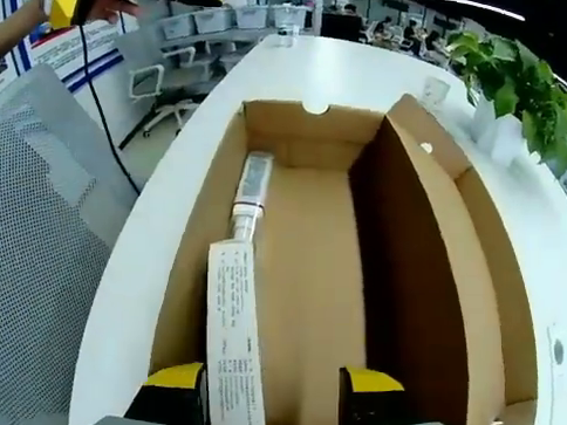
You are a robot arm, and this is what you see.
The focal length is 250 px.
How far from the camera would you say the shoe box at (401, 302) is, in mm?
I'd say 163 millimeters.
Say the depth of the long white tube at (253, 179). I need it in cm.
I'd say 24.2 centimeters.
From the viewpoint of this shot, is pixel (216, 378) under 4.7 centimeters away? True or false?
false
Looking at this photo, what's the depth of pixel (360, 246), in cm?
It's about 23.0 centimeters away.
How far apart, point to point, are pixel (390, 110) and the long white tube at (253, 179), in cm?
My estimate is 16.7 centimeters.
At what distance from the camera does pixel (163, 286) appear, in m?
Somewhere near 0.196 meters.
